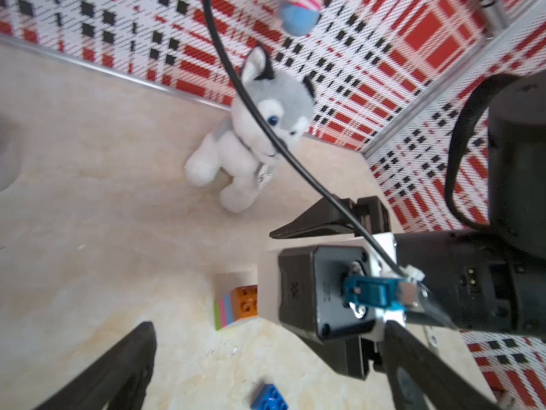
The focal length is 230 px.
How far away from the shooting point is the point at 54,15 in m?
0.366

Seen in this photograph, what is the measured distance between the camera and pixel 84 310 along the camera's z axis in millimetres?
240

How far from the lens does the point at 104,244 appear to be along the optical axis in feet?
0.914

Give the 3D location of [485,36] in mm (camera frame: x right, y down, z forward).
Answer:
(561, -417, 620)

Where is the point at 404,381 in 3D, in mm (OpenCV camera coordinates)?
(46, 58, 82)

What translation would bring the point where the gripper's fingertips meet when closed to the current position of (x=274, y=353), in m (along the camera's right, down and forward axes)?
(0.005, 0.146, 0.232)

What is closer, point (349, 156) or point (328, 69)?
point (328, 69)

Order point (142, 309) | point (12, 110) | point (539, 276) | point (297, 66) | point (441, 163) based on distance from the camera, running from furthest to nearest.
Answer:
point (441, 163) > point (297, 66) > point (12, 110) > point (142, 309) > point (539, 276)

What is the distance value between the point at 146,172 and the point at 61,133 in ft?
0.381

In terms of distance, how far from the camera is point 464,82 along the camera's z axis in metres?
0.688

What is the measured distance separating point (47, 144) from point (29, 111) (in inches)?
2.21

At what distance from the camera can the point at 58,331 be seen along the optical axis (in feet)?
0.728

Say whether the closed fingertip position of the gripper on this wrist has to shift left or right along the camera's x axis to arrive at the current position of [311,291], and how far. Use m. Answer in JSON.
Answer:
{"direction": "right", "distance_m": 0.017}

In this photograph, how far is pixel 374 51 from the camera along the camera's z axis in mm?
593

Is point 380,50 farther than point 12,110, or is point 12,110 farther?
point 380,50

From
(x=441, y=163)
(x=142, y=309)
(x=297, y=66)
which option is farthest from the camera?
(x=441, y=163)

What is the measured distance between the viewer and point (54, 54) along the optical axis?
1.215 ft

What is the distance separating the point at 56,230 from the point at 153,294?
0.426 feet

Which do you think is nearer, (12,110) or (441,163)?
(12,110)

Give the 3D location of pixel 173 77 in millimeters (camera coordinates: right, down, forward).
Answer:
(-226, -269, 510)

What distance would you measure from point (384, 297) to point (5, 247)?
34.8 cm

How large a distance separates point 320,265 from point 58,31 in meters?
0.574

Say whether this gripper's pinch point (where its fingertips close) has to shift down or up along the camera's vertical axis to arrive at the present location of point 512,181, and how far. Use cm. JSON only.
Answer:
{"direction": "up", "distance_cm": 5.9}

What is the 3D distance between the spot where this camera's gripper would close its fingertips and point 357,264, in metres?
0.047

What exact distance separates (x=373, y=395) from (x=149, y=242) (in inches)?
16.32

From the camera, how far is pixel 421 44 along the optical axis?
60.8cm

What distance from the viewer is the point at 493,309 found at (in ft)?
0.413
